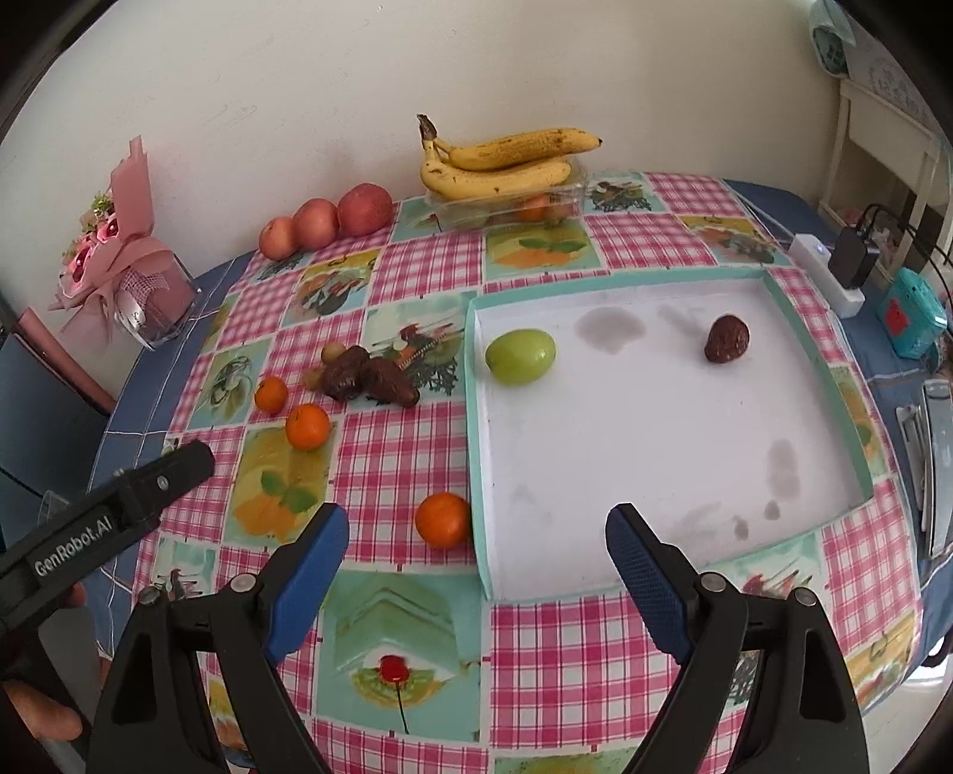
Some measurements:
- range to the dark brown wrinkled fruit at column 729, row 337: 9 in
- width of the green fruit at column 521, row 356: 2 in
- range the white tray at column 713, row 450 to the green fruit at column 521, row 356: 6 in
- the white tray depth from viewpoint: 8 in
